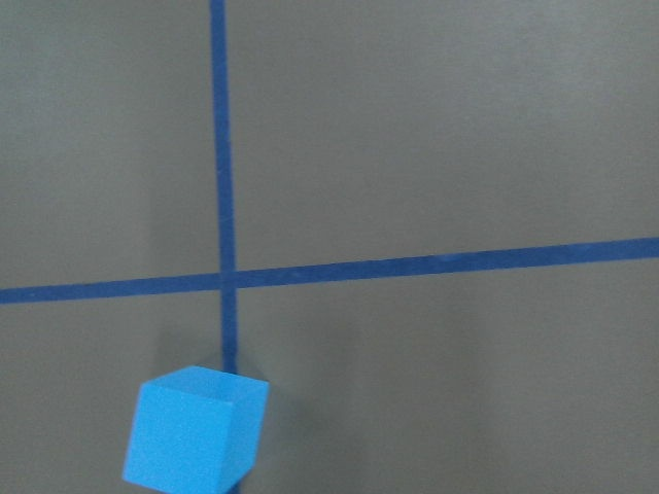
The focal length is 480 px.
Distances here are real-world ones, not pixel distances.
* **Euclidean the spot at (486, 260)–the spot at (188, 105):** 198 mm.
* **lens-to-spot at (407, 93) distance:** 264 mm.
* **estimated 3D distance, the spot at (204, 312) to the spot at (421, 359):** 128 mm.
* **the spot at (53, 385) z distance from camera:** 300 mm.
